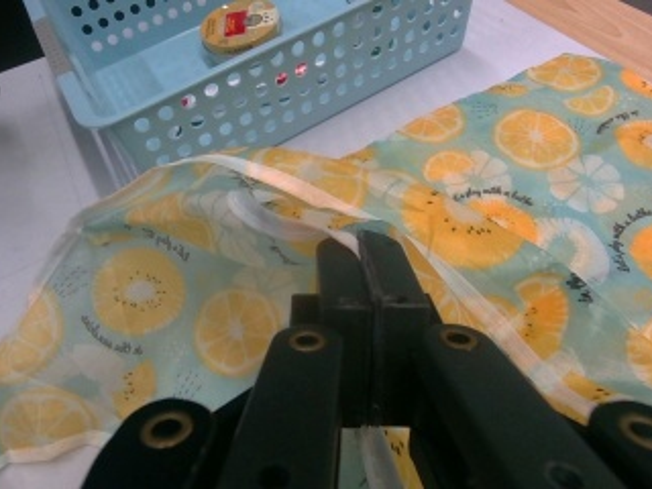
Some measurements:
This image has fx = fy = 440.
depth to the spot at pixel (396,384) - 81 mm
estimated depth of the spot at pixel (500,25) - 372 mm
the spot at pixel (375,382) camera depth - 82 mm
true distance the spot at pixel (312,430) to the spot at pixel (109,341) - 203 mm
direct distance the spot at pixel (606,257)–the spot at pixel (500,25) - 230 mm
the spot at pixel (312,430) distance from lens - 55 mm
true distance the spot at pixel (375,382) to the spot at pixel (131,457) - 44 mm
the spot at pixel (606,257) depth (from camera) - 243 mm
